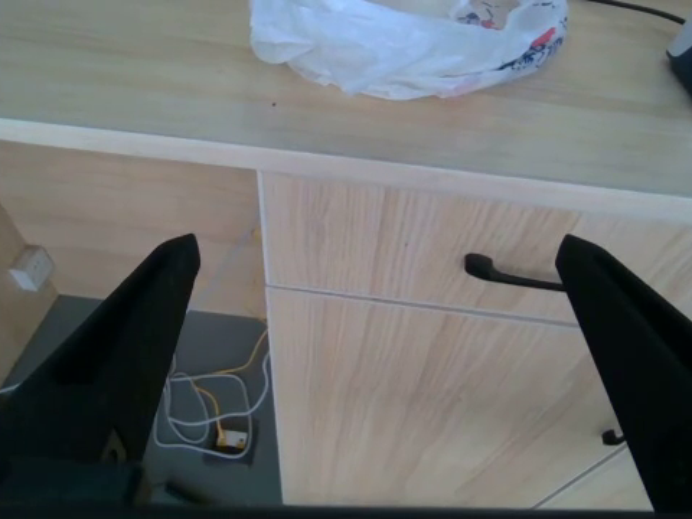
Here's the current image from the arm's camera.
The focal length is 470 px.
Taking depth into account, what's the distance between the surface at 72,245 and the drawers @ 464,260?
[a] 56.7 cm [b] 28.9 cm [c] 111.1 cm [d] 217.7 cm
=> [c] 111.1 cm
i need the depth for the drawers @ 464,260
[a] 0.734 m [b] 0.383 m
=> [b] 0.383 m
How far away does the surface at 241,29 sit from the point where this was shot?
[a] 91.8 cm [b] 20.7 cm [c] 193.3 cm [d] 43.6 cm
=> [d] 43.6 cm
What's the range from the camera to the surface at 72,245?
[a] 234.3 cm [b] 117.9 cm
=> [b] 117.9 cm
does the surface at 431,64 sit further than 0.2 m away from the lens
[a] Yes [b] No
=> [a] Yes
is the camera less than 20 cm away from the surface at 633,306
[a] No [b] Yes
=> [b] Yes
